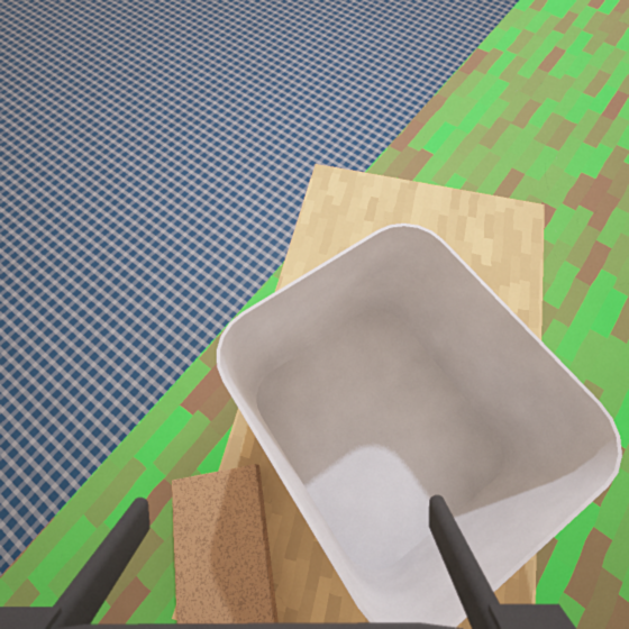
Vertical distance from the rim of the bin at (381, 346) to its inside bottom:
0.141 m
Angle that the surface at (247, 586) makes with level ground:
0 degrees
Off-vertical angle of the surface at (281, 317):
0 degrees
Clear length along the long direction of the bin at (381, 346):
0.187 m
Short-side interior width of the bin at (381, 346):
0.164 m
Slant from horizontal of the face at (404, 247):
90 degrees
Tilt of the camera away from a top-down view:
23 degrees
